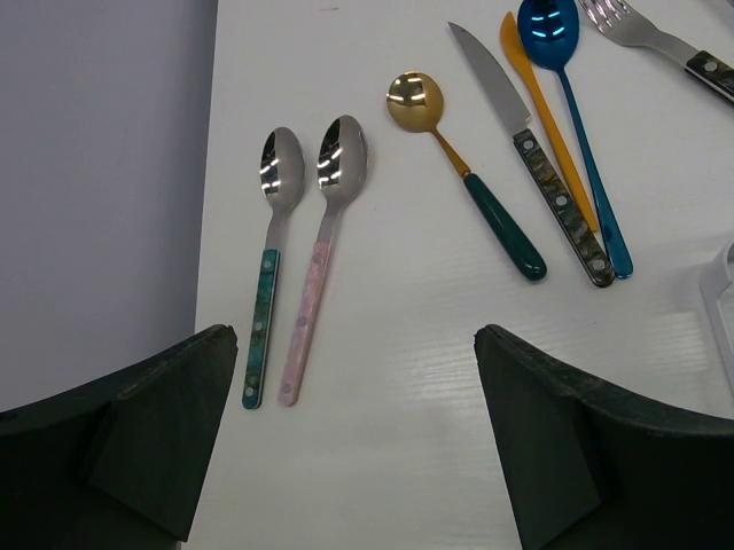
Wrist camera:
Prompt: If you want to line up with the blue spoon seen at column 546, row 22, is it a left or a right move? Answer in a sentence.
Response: To reach the blue spoon seen at column 546, row 22, the hand has to go right.

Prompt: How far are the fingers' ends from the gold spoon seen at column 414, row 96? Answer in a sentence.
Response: Measured at the fingertips, my distance to the gold spoon seen at column 414, row 96 is 23cm.

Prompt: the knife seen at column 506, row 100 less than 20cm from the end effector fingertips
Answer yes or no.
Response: no

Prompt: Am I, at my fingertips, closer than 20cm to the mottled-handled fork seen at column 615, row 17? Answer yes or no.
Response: no

